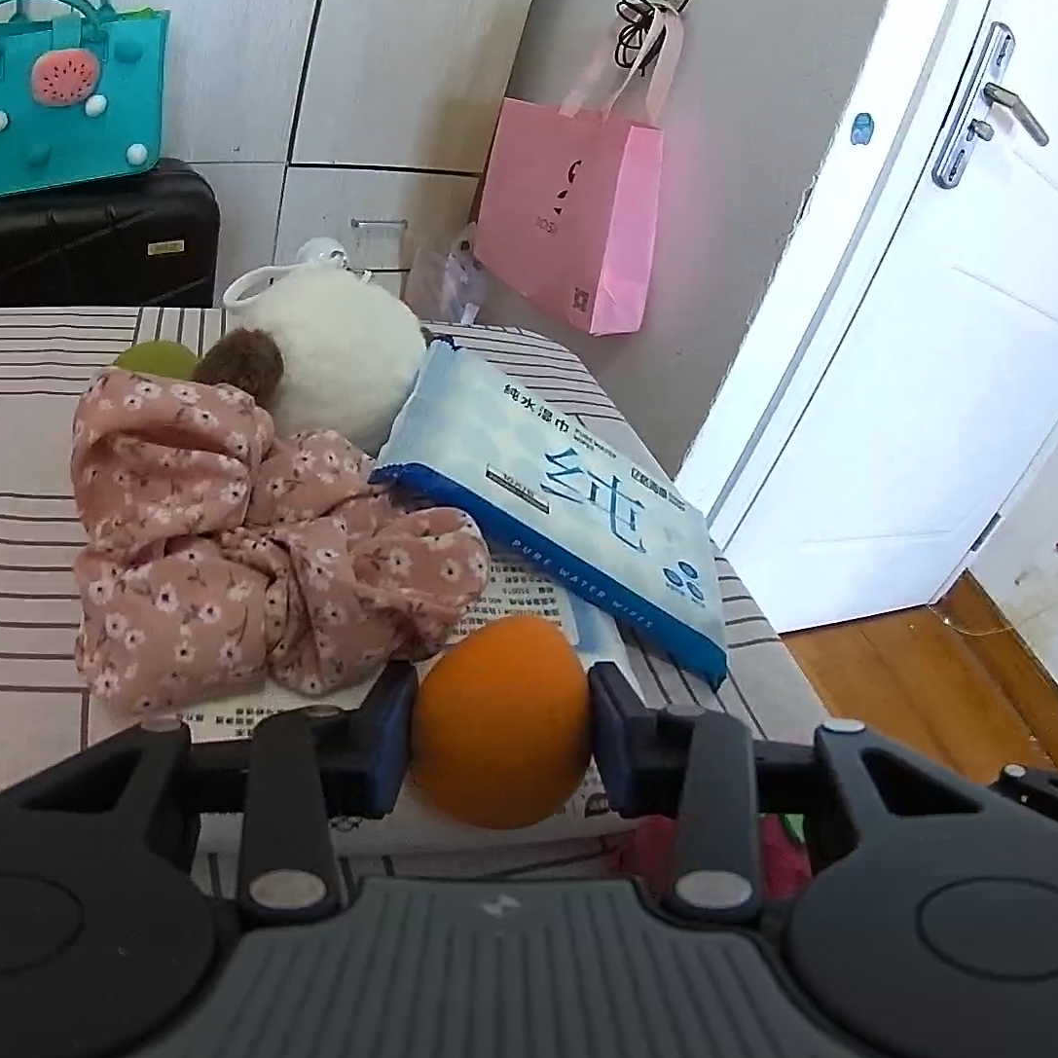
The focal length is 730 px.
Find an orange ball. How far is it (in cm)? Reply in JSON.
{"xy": [499, 729], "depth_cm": 12.3}
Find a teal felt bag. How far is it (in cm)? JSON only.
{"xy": [29, 105], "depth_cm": 58.6}
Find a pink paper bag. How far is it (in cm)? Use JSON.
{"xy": [569, 202], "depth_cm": 84.0}
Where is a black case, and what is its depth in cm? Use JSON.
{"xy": [110, 241], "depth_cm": 71.7}
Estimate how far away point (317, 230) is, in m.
1.08
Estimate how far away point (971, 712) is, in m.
1.21
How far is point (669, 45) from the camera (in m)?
0.73
